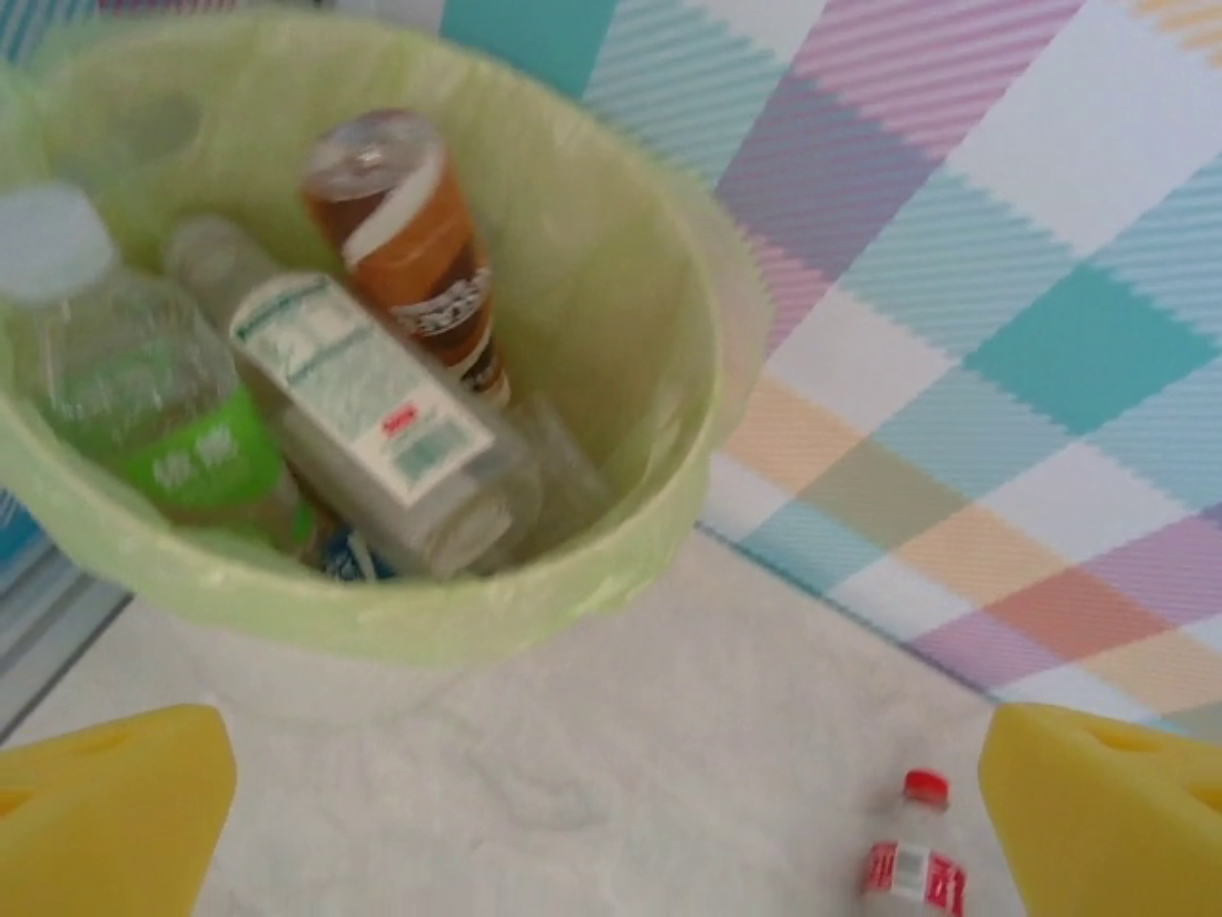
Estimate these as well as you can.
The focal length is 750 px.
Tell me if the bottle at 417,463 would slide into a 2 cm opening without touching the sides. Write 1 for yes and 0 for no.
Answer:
0
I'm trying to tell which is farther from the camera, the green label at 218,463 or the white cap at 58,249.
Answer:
green label
